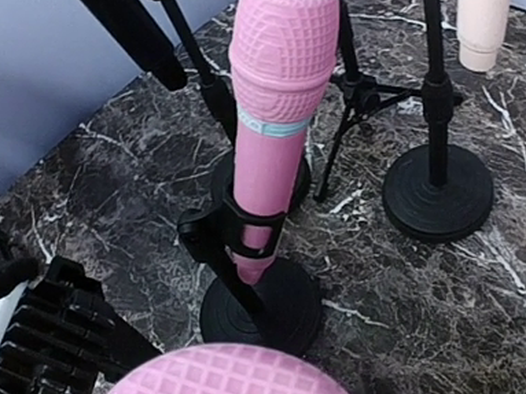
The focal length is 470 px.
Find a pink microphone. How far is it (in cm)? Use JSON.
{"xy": [282, 52], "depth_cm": 17.3}
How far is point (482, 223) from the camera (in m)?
0.39
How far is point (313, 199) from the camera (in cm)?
46.9
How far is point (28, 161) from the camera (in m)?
0.72
